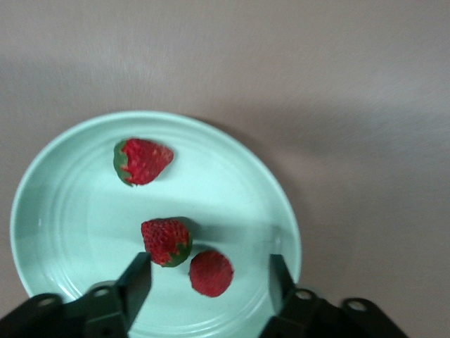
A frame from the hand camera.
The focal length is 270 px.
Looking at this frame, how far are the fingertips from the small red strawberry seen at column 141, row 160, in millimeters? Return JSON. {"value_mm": 81}
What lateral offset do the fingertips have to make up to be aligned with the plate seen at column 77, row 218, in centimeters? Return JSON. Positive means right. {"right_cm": -10.2}
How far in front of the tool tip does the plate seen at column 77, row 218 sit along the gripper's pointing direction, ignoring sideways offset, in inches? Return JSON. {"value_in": 1.6}
